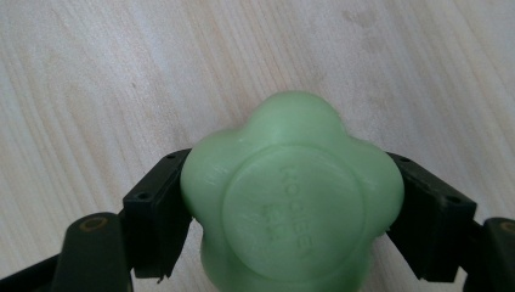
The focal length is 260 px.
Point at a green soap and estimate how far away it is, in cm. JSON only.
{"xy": [292, 186], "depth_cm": 6.1}
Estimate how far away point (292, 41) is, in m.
0.101
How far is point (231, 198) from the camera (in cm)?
6.3
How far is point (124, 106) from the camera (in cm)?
10.3
